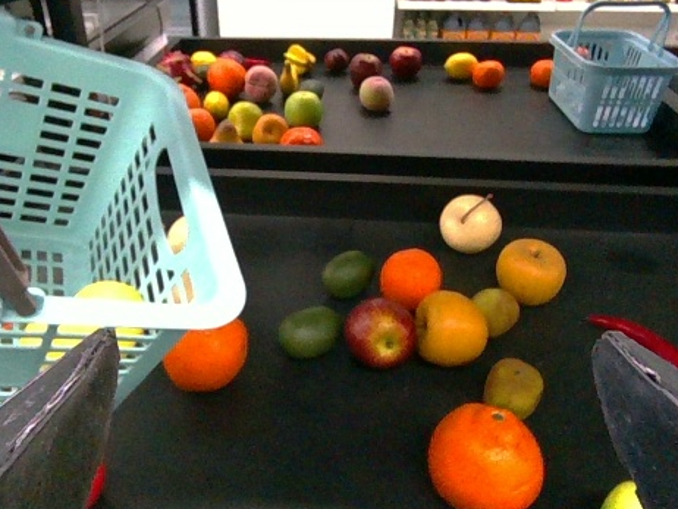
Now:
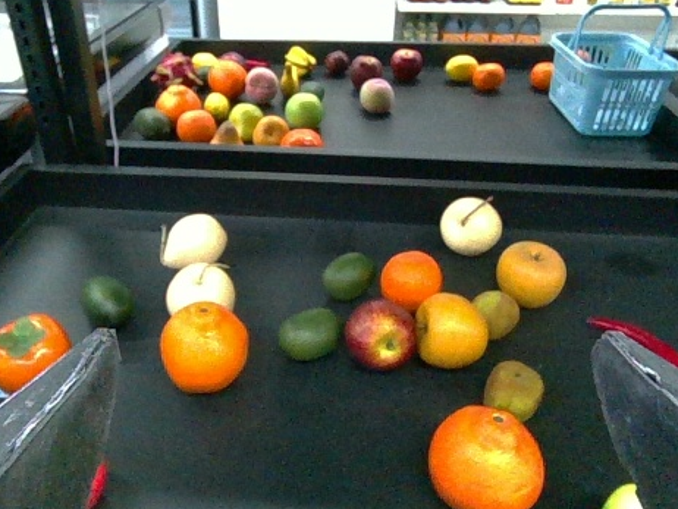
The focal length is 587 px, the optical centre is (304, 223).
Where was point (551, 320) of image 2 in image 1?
[550, 317]
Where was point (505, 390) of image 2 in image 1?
[505, 388]
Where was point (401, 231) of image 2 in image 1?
[401, 228]
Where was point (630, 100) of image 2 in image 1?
[630, 97]
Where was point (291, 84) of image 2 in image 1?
[290, 82]
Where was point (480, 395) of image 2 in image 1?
[480, 392]
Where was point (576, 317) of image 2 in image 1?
[575, 314]
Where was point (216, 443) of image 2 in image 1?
[215, 442]
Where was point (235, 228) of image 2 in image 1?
[234, 226]
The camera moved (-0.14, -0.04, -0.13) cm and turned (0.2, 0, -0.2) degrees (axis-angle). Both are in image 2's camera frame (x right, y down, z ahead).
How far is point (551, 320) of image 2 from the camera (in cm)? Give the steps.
Same point in image 1: (550, 317)
Lens distortion: small
Without the rotation = (550, 317) rotated by (-0.2, 0, 0.2) degrees = (550, 320)
Parallax in x = 550 - 551 = -1 px, too small to triangulate
Depth by eye: about 73.0 cm
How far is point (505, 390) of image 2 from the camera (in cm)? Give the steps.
Same point in image 1: (505, 388)
Lens distortion: small
Without the rotation = (505, 388) rotated by (-0.2, 0, 0.2) degrees = (505, 391)
Parallax in y = 391 - 390 = 1 px, too small to triangulate
Depth by eye: about 57.6 cm
